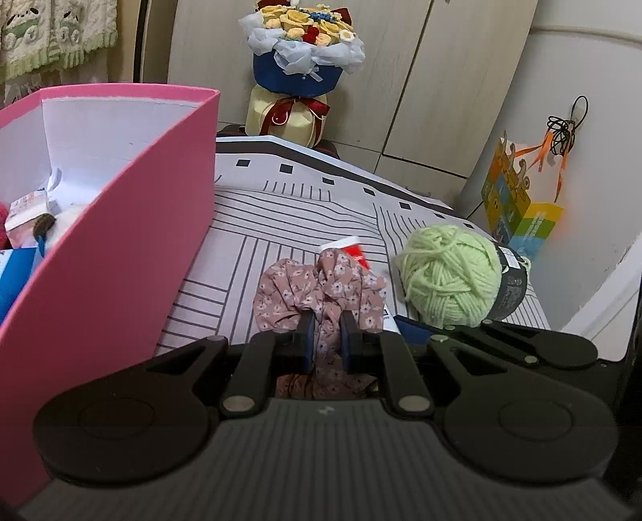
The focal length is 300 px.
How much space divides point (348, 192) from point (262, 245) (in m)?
0.15

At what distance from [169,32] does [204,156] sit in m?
1.03

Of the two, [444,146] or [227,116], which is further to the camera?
[444,146]

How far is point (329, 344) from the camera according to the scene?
13.3 cm

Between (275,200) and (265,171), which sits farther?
(265,171)

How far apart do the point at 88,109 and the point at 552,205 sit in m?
0.76

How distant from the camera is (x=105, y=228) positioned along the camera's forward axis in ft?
0.28

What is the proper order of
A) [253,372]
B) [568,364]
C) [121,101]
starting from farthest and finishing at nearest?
[121,101], [568,364], [253,372]

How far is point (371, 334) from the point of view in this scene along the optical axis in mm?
105

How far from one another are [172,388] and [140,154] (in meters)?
0.09

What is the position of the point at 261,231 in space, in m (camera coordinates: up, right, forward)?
(0.014, -0.056, 0.263)

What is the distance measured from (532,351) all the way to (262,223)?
0.781ft

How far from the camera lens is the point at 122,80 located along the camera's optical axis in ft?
2.59

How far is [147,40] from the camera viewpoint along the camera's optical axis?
71.9cm

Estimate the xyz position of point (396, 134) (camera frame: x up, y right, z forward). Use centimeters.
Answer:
(36.0, 23.0, 89.0)

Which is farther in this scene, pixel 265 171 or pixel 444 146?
pixel 444 146

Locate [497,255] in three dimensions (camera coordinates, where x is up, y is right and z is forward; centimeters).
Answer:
(-0.7, 13.0, 19.8)

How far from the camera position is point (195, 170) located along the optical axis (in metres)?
0.17

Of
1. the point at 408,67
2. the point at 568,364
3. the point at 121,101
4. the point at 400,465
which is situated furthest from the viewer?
the point at 408,67

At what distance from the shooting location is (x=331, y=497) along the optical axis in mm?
36

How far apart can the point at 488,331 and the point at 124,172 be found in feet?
0.71

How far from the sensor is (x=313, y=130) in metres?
0.68

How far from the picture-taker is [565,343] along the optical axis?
0.13m
